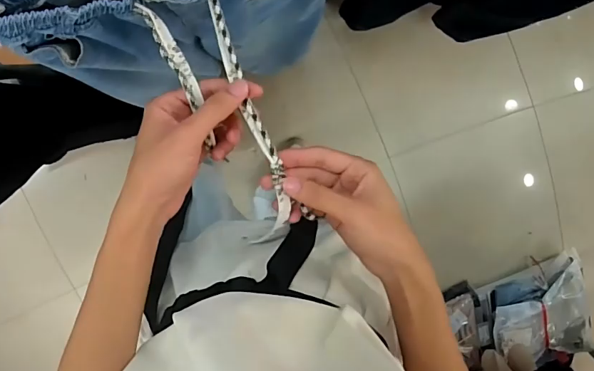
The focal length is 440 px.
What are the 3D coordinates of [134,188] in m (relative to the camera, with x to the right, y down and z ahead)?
(-0.126, 0.000, 0.326)

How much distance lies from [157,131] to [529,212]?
4.992 ft

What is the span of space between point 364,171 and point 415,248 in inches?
3.20

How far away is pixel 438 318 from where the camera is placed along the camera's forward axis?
1.249 ft

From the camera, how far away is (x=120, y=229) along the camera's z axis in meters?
0.327

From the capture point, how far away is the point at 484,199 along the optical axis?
1.434 m

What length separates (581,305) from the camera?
132.7 cm

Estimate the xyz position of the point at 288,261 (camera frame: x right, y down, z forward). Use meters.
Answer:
(-0.008, 0.072, 0.413)

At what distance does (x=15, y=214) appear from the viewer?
4.565 feet

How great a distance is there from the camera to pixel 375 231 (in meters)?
0.370

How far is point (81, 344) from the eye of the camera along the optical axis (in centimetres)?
32.2

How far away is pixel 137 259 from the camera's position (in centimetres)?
34.2

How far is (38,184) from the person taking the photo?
137.3cm

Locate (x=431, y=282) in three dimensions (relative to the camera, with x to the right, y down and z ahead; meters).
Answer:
(0.125, 0.081, 0.379)
